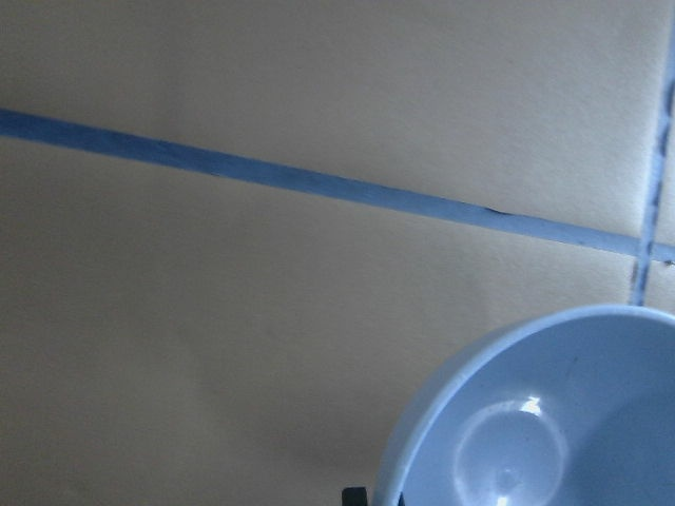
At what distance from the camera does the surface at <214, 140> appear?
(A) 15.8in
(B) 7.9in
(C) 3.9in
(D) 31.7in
(B) 7.9in
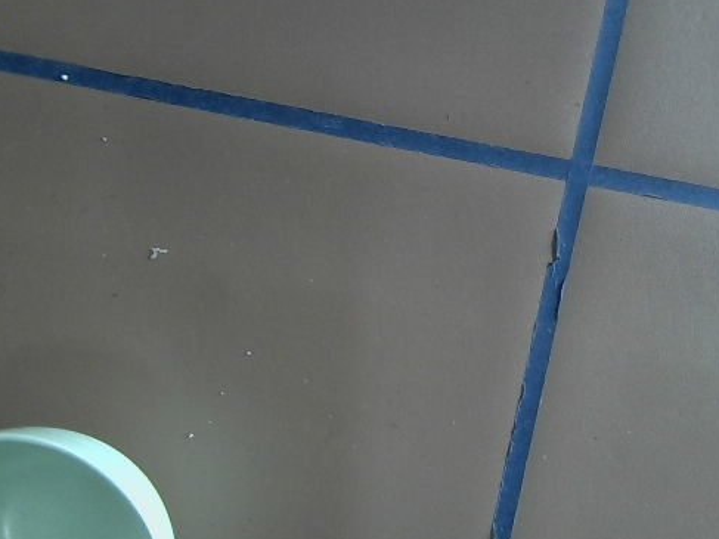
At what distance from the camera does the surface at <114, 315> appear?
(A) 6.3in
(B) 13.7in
(B) 13.7in
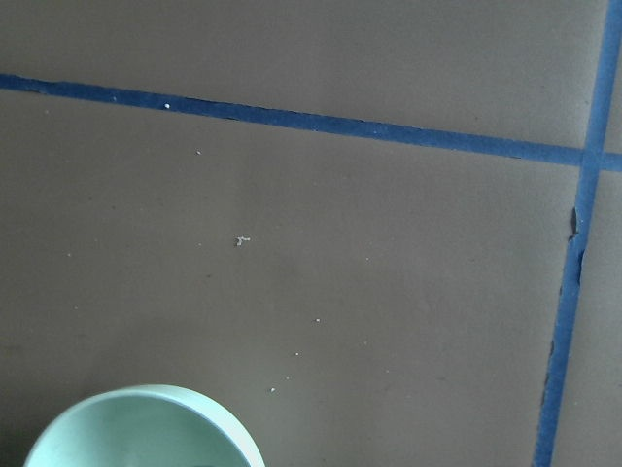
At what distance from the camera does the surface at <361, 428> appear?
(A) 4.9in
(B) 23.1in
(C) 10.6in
(C) 10.6in
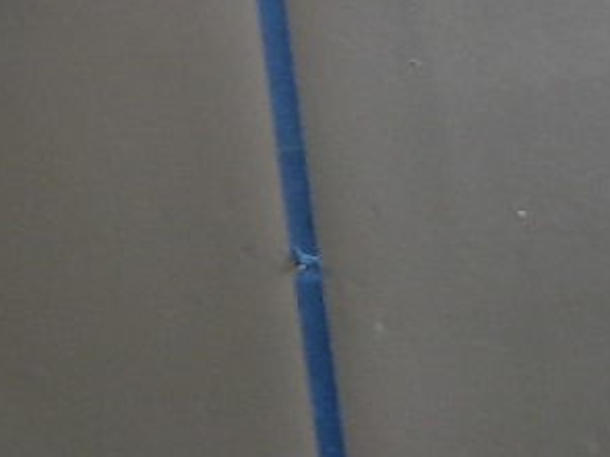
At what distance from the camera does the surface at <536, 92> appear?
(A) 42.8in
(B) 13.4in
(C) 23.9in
(B) 13.4in
